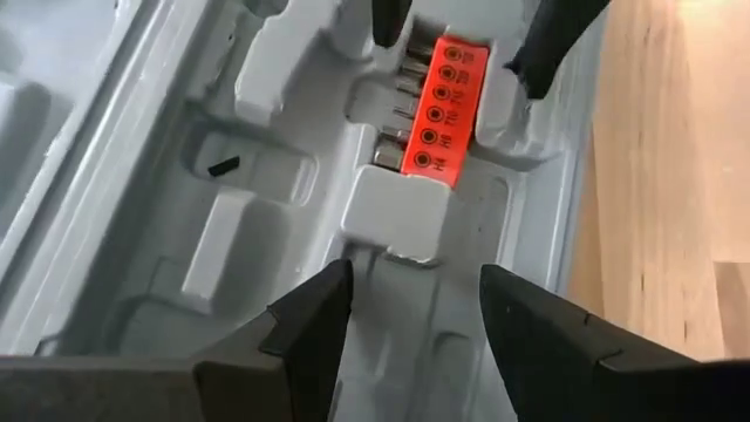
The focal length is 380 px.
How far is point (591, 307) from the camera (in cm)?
12.3
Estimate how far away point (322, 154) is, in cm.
11.4
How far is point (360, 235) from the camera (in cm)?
10.3
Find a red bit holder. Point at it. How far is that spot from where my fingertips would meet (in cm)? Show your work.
Where the fingertips would meet: at (413, 280), depth ≈ 11.0 cm
Red bit holder: at (451, 92), depth ≈ 11.3 cm
Forward = object depth - fingertip depth = 11.3 - 11.0 = 0.3 cm
Right of the fingertips ≈ 1.2 cm
Down from the fingertips ≈ -5.5 cm
Distance = sqrt(forward^2 + right^2 + down^2) = sqrt(0.3^2 + 1.2^2 + (-5.5)^2) = 5.6 cm
